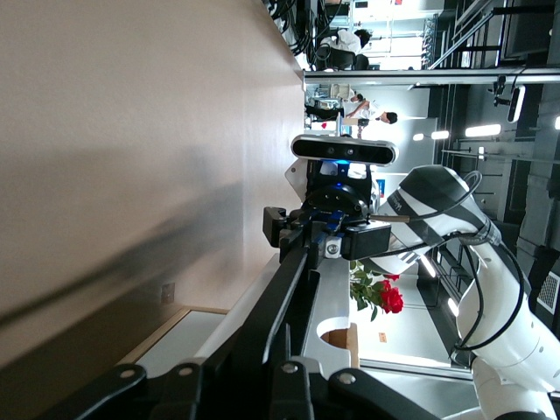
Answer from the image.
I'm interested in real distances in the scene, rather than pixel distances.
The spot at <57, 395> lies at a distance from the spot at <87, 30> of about 0.257 m.
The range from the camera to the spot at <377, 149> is 0.339 m.
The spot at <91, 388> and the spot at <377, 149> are 0.305 m apart.
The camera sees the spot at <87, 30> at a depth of 0.240 m.
